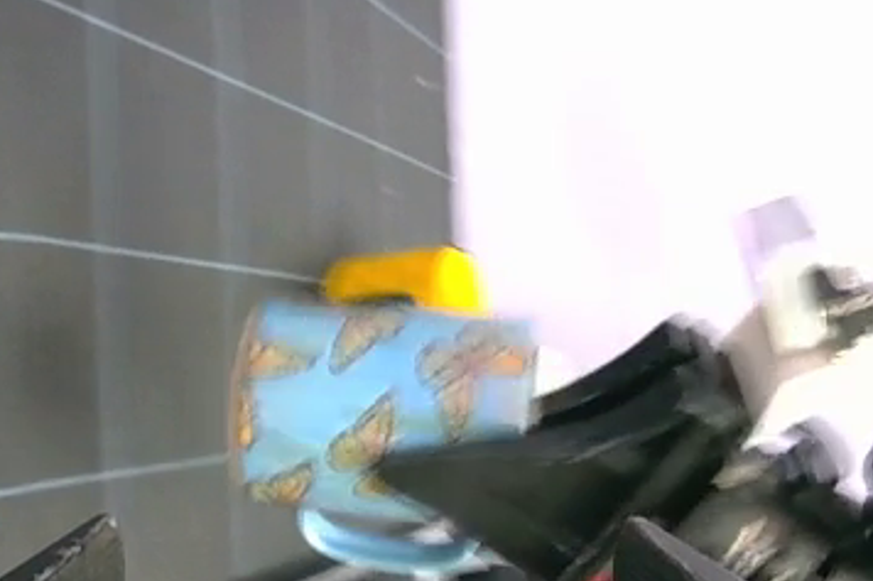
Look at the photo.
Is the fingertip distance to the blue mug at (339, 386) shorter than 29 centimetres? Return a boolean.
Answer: True
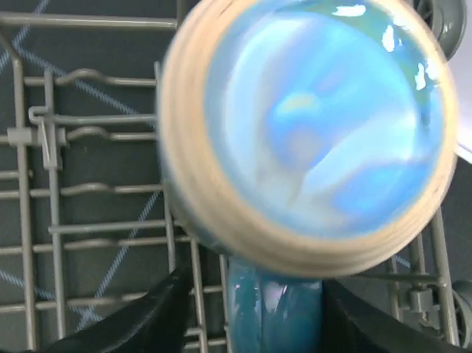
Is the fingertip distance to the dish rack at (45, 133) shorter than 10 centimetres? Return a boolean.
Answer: False
